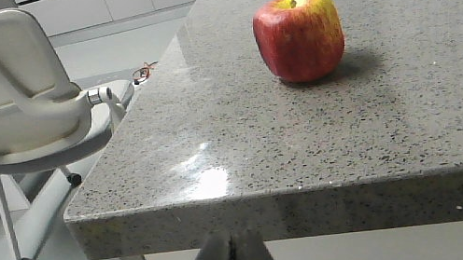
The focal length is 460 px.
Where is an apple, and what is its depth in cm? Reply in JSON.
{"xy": [299, 34], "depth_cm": 34.8}
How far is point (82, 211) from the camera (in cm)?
31.1
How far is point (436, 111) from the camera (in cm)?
28.9
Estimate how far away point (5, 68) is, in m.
1.20
